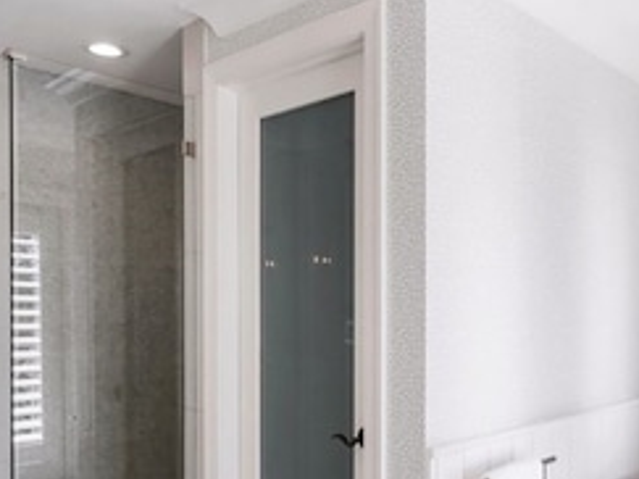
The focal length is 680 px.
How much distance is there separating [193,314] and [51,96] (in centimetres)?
98

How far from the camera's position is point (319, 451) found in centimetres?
241

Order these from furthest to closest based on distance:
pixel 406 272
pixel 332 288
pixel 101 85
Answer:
1. pixel 101 85
2. pixel 332 288
3. pixel 406 272

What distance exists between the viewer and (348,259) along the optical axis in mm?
2368

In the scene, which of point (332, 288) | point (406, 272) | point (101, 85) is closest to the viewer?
point (406, 272)

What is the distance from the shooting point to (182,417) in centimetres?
298

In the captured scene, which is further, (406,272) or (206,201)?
(206,201)

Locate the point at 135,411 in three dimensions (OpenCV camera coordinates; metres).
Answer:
(-0.83, 0.83, 3.34)

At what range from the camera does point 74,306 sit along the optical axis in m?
3.23

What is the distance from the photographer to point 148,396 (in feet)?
10.8

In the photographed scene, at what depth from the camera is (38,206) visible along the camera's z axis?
304 cm

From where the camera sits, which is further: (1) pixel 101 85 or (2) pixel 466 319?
(1) pixel 101 85

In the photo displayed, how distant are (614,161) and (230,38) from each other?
1.61m

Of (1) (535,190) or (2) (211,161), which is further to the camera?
(2) (211,161)

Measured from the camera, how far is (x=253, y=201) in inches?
109

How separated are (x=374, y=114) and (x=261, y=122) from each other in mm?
736

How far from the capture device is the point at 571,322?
8.09 feet

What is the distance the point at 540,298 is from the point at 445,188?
63 cm

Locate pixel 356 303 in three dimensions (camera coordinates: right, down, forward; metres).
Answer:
(0.14, 0.22, 2.29)

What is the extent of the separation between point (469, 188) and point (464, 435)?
76cm

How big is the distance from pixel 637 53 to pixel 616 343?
1276mm

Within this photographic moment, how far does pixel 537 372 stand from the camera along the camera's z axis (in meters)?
2.30

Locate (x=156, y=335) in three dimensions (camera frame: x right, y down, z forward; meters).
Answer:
(-0.70, 0.46, 3.27)
